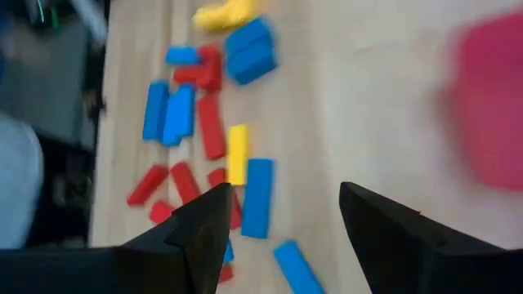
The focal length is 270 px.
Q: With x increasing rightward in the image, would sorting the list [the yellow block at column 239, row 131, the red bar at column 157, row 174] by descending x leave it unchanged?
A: yes
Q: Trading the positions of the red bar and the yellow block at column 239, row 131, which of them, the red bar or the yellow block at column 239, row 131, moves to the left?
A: the yellow block
